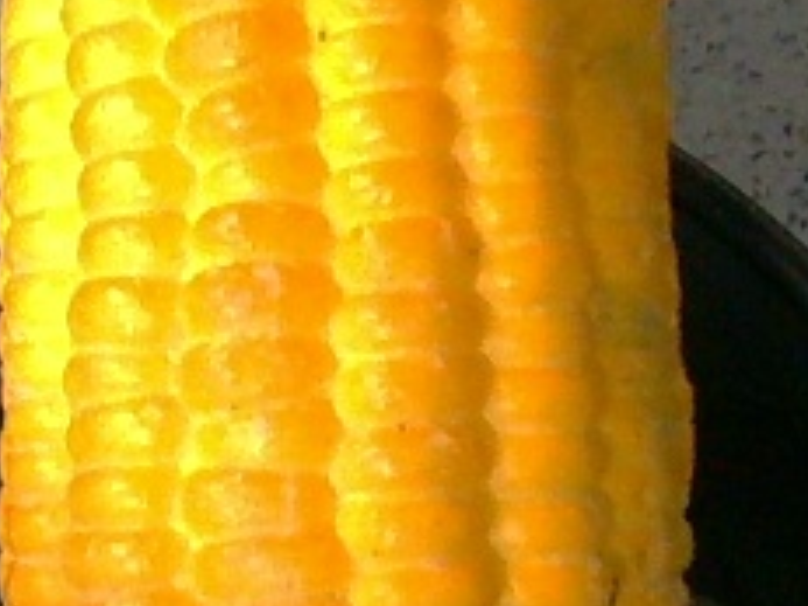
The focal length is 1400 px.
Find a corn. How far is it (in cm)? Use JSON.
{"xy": [330, 383], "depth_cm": 8.3}
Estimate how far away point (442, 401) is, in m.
0.082
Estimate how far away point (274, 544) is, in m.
0.081
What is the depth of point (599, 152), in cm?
9.0
